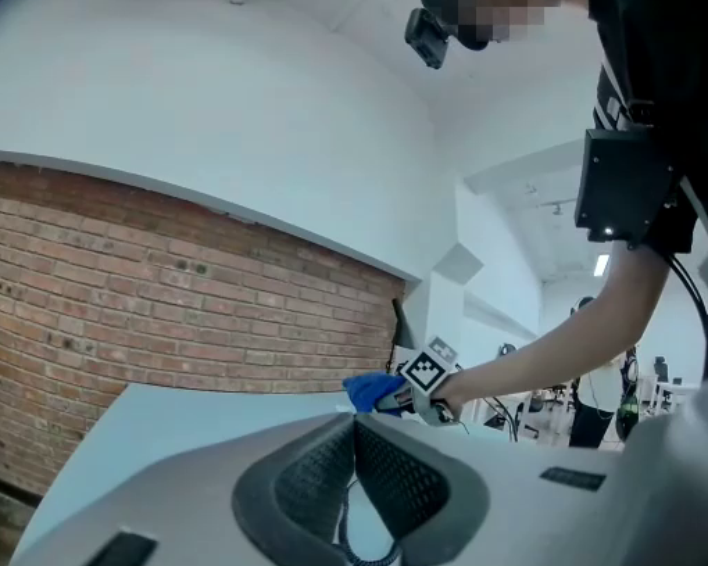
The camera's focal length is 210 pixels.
the surface at (486, 412) further than 0.89 metres from cam
(Y/N)
Y

Work out which of the surface at (278, 393) and the surface at (324, 389) is closer to the camera.
From the camera's viewpoint, the closer of the surface at (278, 393) and the surface at (324, 389) is the surface at (278, 393).

Compare the depth of the surface at (272, 378) and the surface at (474, 267). Which is farther?
Seen from the camera, of the surface at (272, 378) and the surface at (474, 267) the further one is the surface at (474, 267).

What's the straight distance from the surface at (486, 412) over to the surface at (403, 260) (m)?
Taking depth into account, the surface at (486, 412) and the surface at (403, 260) are 2.056 metres apart.

need distance the surface at (213, 147) to the surface at (474, 267)
Answer in m.
The vector from the surface at (213, 147) to the surface at (474, 267) has a length of 1.455 metres.

Need to know the nearer one: the surface at (213, 147) or the surface at (403, 260).
Between the surface at (213, 147) and the surface at (403, 260), the one more in the foreground is the surface at (213, 147).

What is the direct line distance between the surface at (324, 389) and the surface at (272, 378) (m)?
Measured in 3D, the distance from the surface at (324, 389) to the surface at (272, 378) is 0.255 metres.

